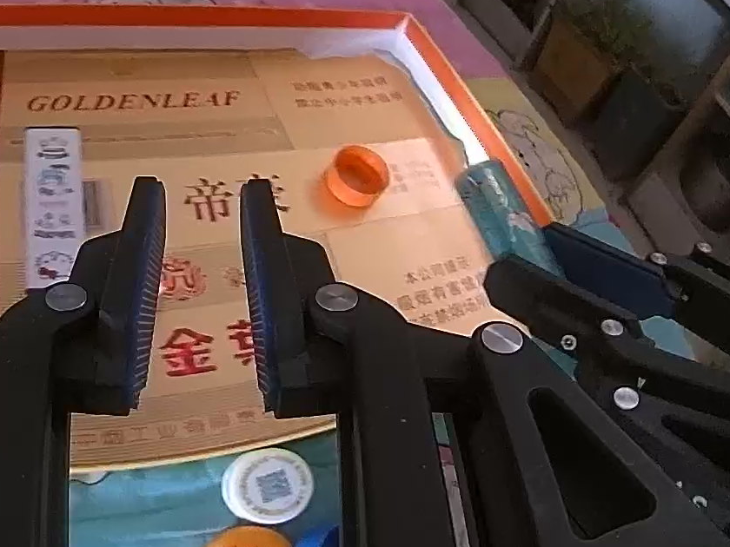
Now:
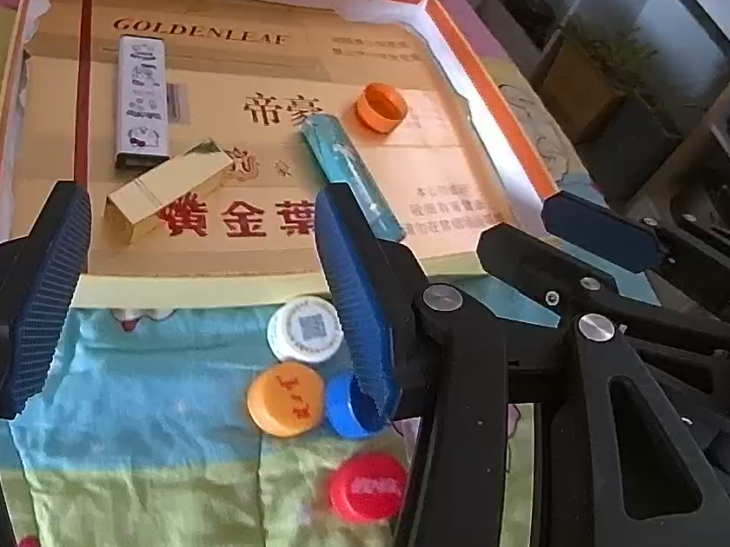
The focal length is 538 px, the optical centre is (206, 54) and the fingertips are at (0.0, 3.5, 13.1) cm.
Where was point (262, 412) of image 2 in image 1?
out of view
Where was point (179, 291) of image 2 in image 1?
[107, 452]
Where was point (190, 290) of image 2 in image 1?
[121, 449]
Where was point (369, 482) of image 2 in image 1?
out of view
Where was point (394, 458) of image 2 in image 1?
out of view
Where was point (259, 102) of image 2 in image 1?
[204, 192]
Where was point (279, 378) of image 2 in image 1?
out of view
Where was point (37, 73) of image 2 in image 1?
out of view
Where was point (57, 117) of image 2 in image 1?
out of view
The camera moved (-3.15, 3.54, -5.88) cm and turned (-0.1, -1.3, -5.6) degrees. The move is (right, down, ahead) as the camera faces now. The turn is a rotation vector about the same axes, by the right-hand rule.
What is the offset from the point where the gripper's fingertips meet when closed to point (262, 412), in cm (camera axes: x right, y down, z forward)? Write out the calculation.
Match in image 1: out of view, so can't triangulate
Depth ≈ 16.6 cm
Right of the camera ≈ 2.1 cm
Down from the camera ≈ 13.3 cm
From the fingertips = (right, down, depth) − fingertips = (2.1, 13.3, 16.6) − (0.0, 3.5, 13.1) = (2.1, 9.8, 3.5) cm
Between the fingers? no
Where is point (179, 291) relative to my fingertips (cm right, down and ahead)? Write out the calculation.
Match in image 1: (107, 452)
Lens distortion: too large to triangulate
Depth ≈ 18.4 cm
Right of the camera ≈ -1.0 cm
Down from the camera ≈ 8.7 cm
From the fingertips = (right, down, depth) − fingertips = (-1.0, 8.7, 18.4) − (0.0, 3.5, 13.1) = (-1.0, 5.2, 5.3) cm
Between the fingers? no
